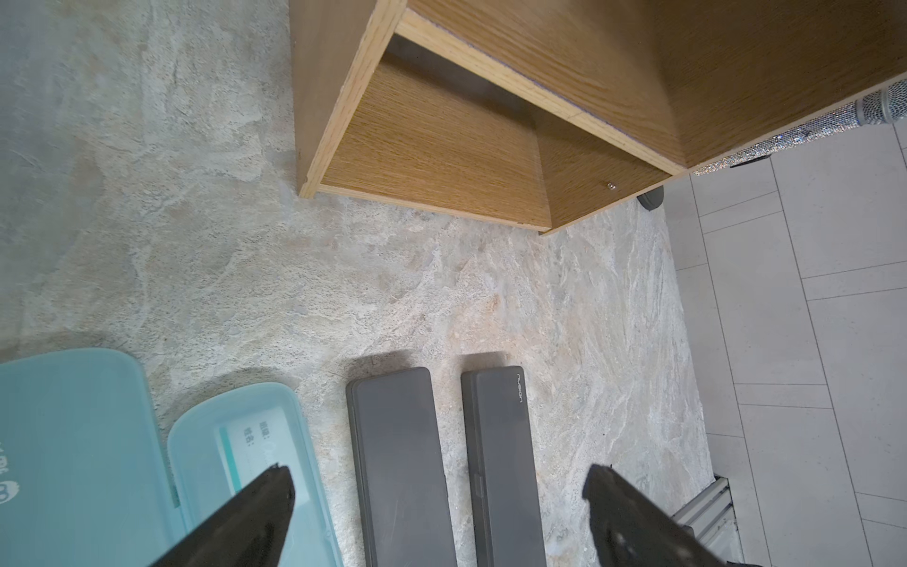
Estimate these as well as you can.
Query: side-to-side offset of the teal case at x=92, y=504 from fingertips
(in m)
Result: 0.178 m to the left
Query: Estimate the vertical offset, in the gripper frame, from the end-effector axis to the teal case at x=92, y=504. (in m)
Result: 0.073 m down
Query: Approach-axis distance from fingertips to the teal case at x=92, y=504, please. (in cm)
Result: about 3.6 cm
